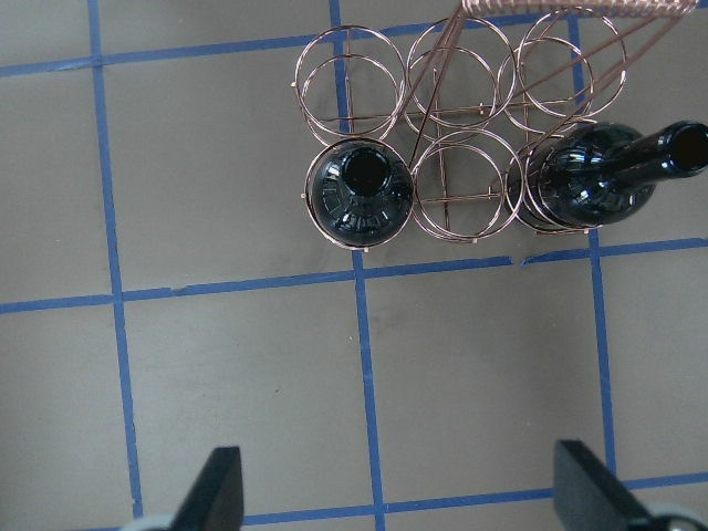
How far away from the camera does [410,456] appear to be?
0.52 meters

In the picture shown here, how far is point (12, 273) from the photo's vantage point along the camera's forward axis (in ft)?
1.69

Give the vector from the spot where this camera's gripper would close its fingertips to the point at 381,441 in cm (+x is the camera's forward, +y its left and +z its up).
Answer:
(35.9, -1.0, -12.2)

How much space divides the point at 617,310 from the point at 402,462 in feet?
0.88

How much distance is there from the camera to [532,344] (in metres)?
0.52

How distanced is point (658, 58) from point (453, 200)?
0.827ft

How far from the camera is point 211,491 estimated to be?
11.8 cm

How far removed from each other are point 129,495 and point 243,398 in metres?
0.15

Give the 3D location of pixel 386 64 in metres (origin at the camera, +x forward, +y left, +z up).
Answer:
(0.512, -0.026, 0.198)

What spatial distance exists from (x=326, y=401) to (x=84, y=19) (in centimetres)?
45.6

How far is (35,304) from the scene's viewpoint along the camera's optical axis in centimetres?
51.7

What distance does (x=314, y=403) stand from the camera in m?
0.52

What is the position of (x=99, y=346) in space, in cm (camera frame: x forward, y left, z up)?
(51.8, 26.5, -8.6)

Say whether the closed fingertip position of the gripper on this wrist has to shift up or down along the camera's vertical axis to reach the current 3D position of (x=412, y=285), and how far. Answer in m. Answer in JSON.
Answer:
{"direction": "up", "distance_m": 0.036}

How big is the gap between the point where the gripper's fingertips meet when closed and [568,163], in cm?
27.3

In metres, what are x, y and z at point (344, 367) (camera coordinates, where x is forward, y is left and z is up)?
(0.517, 0.016, -0.107)

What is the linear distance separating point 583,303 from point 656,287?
76 mm

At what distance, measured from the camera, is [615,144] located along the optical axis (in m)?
0.33

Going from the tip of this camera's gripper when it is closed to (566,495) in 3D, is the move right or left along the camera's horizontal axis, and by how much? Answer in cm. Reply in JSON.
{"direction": "right", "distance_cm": 4.5}

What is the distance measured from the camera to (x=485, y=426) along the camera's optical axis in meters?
0.52

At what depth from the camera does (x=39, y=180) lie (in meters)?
0.51

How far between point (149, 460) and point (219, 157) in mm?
316
